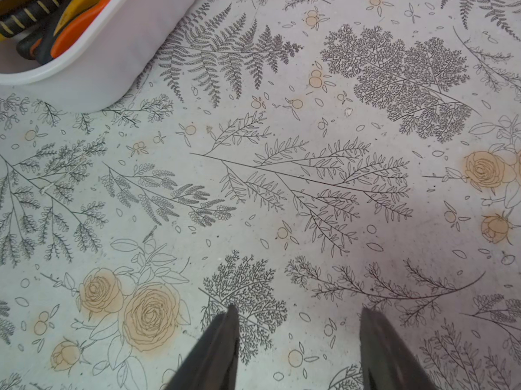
Query: If you stood in front of the camera, facing it, which way, left or right, would you turn your head to look straight at the white storage box near (92, 74)?
Result: Right
Query: Suppose the planner mirrors the frame horizontally. Which side, left or right, holds the white storage box near (92, 74)?
Result: Right
